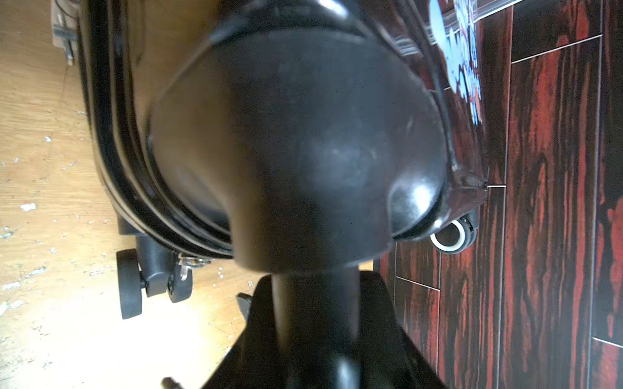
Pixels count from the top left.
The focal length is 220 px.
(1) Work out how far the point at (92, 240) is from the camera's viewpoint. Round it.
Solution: Roughly 0.22 m
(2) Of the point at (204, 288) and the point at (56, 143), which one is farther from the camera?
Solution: The point at (204, 288)
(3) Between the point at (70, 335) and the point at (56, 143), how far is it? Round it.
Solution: Roughly 0.17 m
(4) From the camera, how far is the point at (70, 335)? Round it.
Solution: Roughly 0.21 m
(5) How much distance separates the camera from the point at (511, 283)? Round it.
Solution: Roughly 0.42 m
